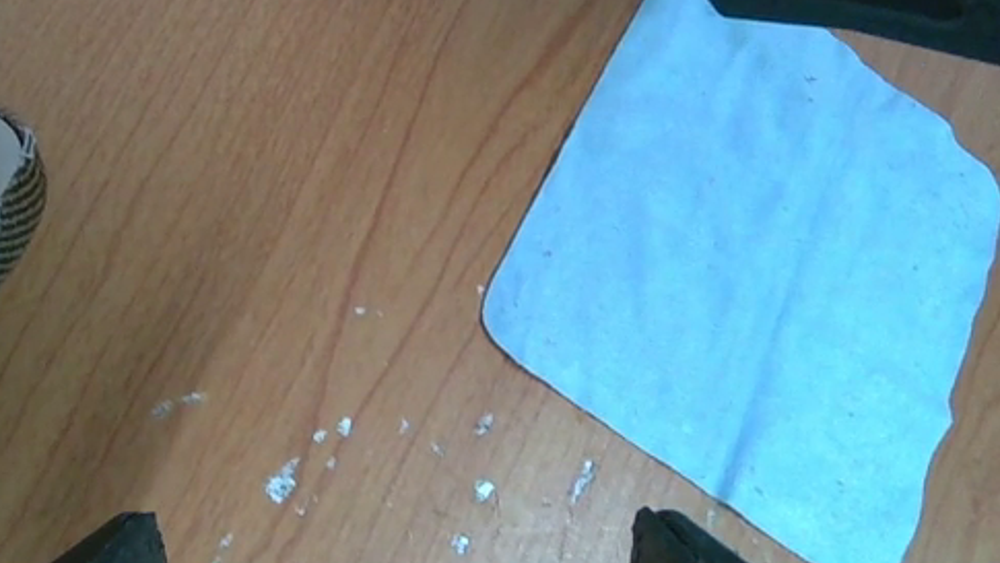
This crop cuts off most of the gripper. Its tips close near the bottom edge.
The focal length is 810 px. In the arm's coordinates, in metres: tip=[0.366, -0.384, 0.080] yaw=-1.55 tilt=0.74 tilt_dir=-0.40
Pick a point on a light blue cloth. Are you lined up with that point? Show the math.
Light blue cloth: at (745, 273)
Where the gripper would land if it went straight down: (279, 520)
Gap right in the picture ≈ 0.120 m
Gap up in the picture ≈ 0.058 m
Picture right, in the arm's axes = (cos(yaw), sin(yaw)) = (cos(-1.55), sin(-1.55)) = (0.021, -1.000)
Picture up, in the arm's axes = (-sin(yaw), cos(yaw)) = (1.000, 0.021)
Move = gap right * picture right + gap up * picture up = 0.120 * (0.021, -1.000) + 0.058 * (1.000, 0.021) = (0.061, -0.119) m
Target = tip + move = (0.366, -0.384) + (0.061, -0.119) = (0.427, -0.503) m
Distance to move = sqrt(0.061^2 + (-0.119)^2) = 0.134 m
Lined up (within 0.02 m)? 0.134 >= 0.02, so no
